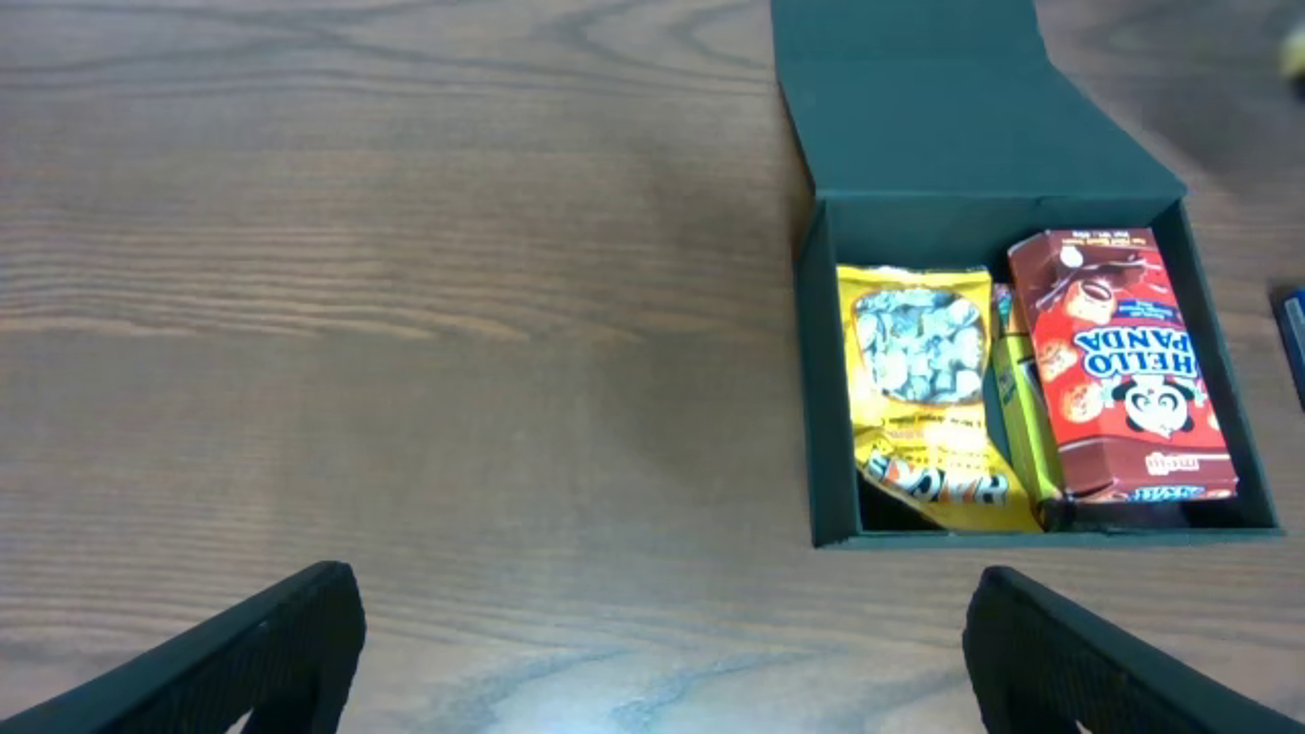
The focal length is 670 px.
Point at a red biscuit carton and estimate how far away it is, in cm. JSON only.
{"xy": [1134, 427], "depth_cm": 31.2}
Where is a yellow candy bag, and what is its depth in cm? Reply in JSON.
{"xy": [918, 315], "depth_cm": 38.1}
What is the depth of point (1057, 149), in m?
0.387
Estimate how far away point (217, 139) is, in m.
0.473
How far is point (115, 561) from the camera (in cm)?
38.0
